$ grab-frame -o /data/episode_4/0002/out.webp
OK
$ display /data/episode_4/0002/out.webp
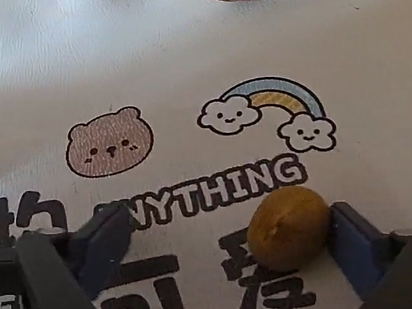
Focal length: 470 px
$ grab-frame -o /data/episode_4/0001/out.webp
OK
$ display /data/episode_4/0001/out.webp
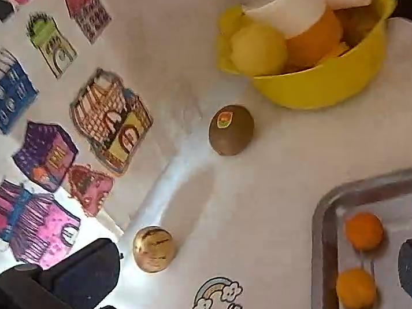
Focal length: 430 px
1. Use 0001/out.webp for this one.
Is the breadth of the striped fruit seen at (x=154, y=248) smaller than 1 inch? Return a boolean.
False
